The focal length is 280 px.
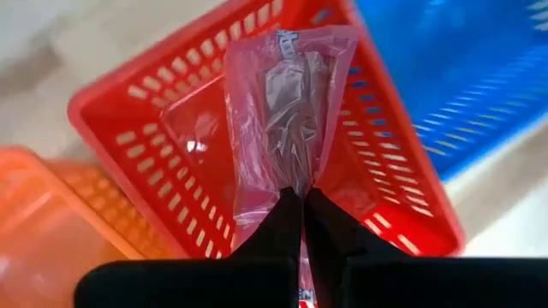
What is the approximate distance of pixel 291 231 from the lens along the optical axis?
0.231 feet

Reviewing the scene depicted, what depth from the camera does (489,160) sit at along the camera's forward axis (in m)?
0.202

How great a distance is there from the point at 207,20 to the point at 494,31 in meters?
0.190

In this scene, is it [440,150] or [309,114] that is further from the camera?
[440,150]

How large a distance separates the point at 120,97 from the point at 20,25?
87 mm

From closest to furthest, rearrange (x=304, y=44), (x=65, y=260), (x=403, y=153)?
1. (x=304, y=44)
2. (x=403, y=153)
3. (x=65, y=260)

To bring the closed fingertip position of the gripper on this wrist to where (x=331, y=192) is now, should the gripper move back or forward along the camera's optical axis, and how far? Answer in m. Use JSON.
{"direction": "forward", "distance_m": 0.066}

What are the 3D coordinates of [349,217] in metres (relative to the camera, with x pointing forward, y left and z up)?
(0.080, -0.020, -0.018)

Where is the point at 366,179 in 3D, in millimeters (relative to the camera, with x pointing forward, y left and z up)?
(178, -55, -15)

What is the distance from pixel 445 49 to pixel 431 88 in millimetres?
27

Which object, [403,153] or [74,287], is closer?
[403,153]

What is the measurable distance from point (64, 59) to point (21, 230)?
0.312 feet

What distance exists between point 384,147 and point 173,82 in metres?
0.109

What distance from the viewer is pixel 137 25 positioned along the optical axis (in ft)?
0.483

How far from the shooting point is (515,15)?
183 millimetres

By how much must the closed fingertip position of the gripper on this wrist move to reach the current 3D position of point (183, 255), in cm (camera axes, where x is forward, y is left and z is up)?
(0.4, 5.0, -2.2)

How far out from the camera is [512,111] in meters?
0.150

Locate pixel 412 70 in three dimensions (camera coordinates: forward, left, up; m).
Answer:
(0.177, -0.085, 0.054)

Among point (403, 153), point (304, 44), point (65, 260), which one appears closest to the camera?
point (304, 44)

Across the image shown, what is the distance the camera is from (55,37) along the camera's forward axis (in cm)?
14.1

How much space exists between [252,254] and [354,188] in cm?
12.9

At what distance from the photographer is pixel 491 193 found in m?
0.207

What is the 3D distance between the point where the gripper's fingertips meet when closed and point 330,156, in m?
0.068

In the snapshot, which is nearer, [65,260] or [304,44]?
[304,44]

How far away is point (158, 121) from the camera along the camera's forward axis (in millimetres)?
147

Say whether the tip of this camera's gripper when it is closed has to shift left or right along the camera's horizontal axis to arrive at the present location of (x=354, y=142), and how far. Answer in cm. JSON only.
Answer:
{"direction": "right", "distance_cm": 3.4}

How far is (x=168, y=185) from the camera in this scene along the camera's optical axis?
0.417 ft
